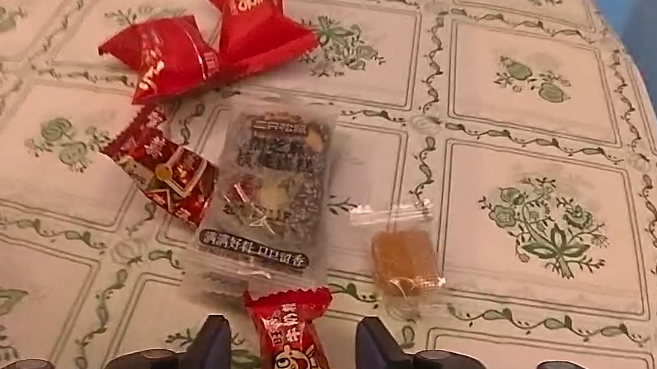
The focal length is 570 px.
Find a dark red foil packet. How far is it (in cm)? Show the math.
Pixel: (165, 167)
Edges: (142, 193), (187, 148)
Span in pixels = sqrt((187 - 142)^2 + (193 - 148)^2) = 64 px
True span: about 2.3 cm
Distance from the camera = focal length * true span / span in pixels = 570 * 2.3 / 64 = 20.5 cm
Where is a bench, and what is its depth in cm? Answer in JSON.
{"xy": [538, 33], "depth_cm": 28.0}
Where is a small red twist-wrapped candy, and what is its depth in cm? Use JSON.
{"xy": [298, 357], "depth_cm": 16.1}
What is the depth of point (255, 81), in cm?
25.9
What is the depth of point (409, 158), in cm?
22.8
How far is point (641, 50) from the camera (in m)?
0.668
